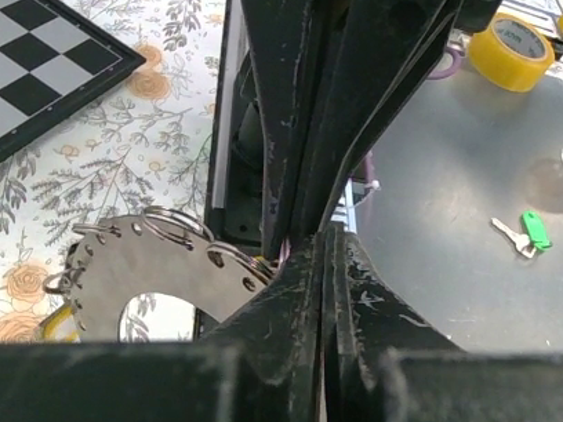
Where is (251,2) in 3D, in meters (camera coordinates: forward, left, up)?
(0.116, 0.006, 0.041)

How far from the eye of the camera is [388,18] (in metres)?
0.108

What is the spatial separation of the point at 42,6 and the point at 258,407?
1.925ft

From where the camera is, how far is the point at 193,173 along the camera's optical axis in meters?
0.520

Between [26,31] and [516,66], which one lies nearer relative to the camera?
[26,31]

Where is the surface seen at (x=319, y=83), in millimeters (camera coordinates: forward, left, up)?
(125, -8, 27)

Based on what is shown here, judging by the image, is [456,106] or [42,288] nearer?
[42,288]

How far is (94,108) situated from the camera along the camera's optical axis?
52.9 cm

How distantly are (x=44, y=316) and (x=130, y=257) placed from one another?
0.809ft

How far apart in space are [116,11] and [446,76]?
1.275 ft

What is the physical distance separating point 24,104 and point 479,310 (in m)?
0.419

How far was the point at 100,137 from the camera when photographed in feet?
1.682

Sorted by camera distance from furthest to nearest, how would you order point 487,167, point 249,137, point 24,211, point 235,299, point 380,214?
point 487,167 → point 380,214 → point 249,137 → point 24,211 → point 235,299

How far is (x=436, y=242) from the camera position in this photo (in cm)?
55.3

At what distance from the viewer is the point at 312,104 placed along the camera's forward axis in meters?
0.129

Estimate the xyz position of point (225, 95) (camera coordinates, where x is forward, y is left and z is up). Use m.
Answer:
(0.586, 0.054, 0.114)

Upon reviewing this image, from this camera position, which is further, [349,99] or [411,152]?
[411,152]

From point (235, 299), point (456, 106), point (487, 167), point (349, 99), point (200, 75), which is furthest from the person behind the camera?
point (456, 106)

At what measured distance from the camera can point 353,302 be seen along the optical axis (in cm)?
9.5

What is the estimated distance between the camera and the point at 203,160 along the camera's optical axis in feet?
1.741

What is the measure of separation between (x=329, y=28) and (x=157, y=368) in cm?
9.6

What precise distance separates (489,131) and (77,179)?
45.4cm

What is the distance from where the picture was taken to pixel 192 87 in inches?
22.79
